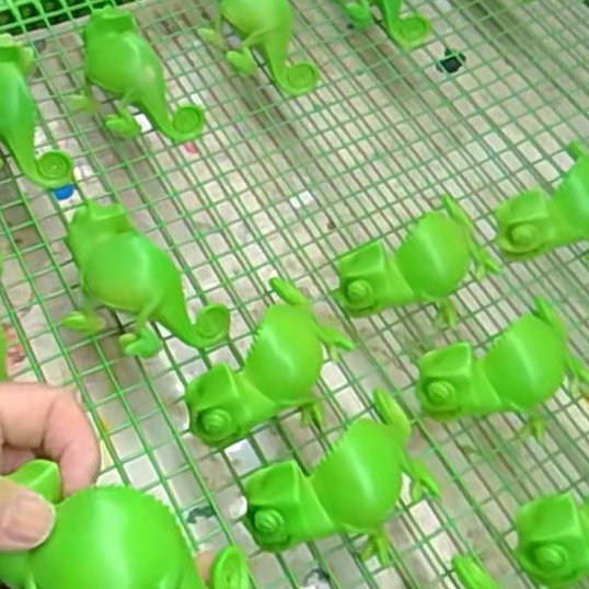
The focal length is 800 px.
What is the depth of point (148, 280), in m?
0.386
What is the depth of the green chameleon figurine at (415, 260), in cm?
43.0
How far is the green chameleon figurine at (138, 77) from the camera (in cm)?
48.4
